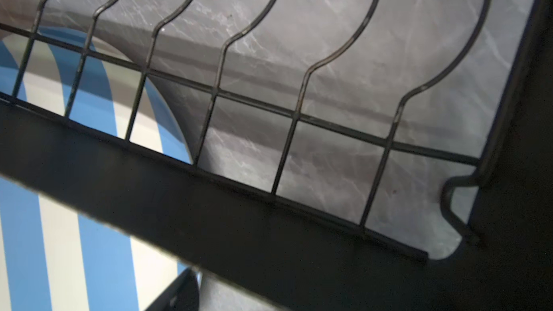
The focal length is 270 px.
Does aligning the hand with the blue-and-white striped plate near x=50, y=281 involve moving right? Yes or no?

No.

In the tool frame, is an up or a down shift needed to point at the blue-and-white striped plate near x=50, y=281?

Down.

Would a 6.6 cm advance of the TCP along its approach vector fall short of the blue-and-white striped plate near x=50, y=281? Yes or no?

No.

